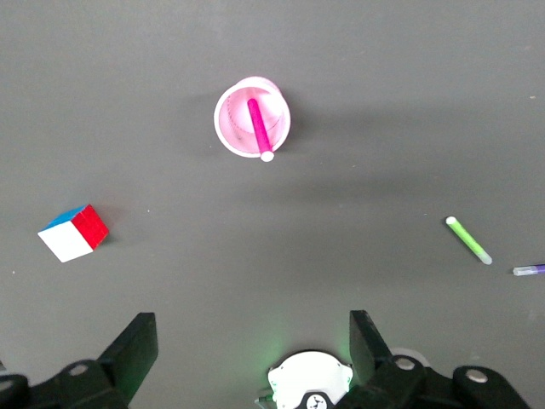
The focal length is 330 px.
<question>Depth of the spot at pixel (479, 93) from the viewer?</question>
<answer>Depth: 47.4 cm.</answer>
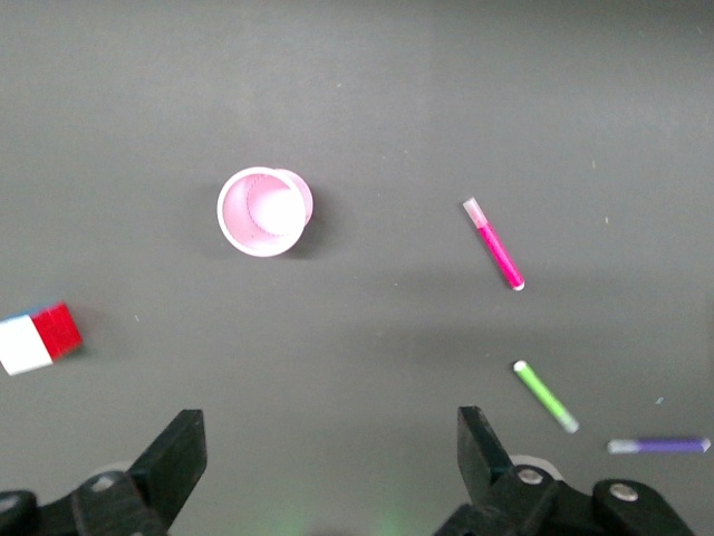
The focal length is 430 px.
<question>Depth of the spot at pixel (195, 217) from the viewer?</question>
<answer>Depth: 53.8 cm.</answer>
